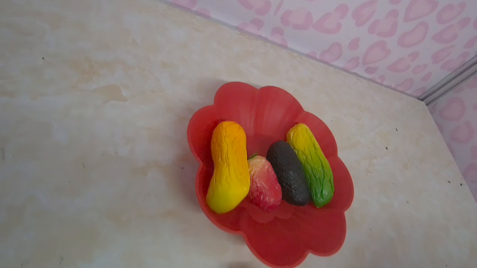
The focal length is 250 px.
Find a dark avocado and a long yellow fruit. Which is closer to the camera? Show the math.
Dark avocado: pixel (282, 157), depth ≈ 35.2 cm
Long yellow fruit: pixel (230, 182), depth ≈ 27.4 cm
Compare the depths: 27.4 < 35.2
Closer to the camera: long yellow fruit
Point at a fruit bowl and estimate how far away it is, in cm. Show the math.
Position in the image: (285, 232)
Endpoints: (196, 112), (344, 237)
Apparent size = sqrt((344 - 196)^2 + (237 - 112)^2) = 194 px
Real size ≈ 24.7 cm
Distance = focal length * real size / apparent size = 250 * 24.7 / 194 = 31.8 cm
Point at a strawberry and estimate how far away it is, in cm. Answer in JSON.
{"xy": [265, 190], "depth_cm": 32.1}
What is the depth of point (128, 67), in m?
0.37
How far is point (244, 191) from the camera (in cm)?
28.2
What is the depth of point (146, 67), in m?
0.38
